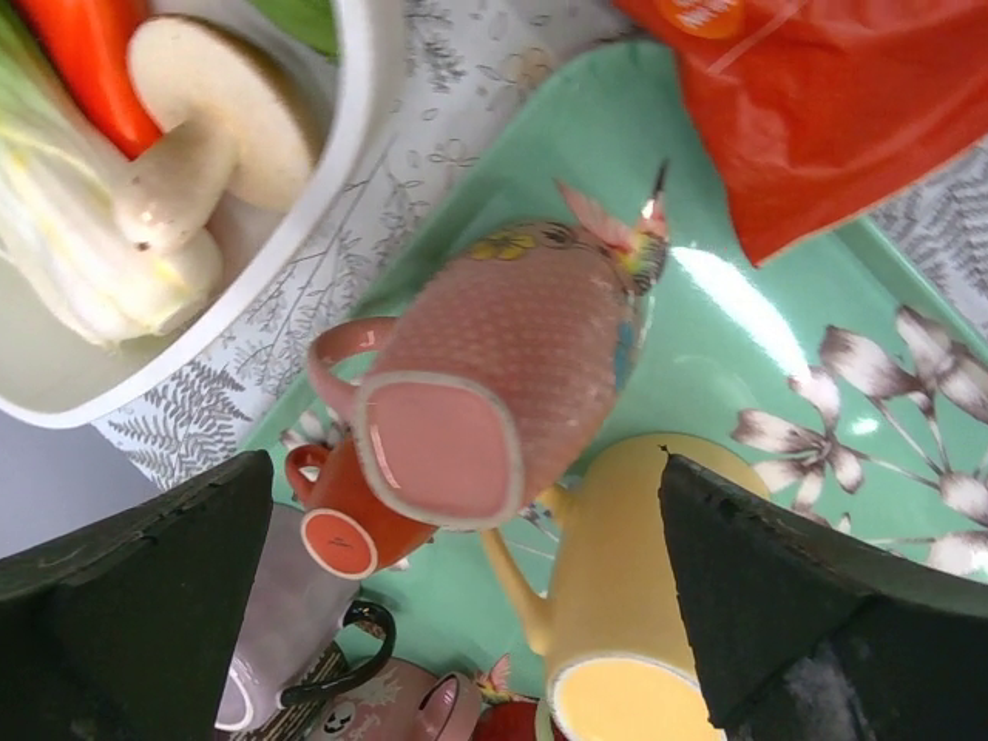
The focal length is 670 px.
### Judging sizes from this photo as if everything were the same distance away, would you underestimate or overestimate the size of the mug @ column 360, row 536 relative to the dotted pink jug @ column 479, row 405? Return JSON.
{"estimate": "underestimate"}

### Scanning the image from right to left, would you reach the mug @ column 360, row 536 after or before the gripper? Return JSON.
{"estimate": "after"}

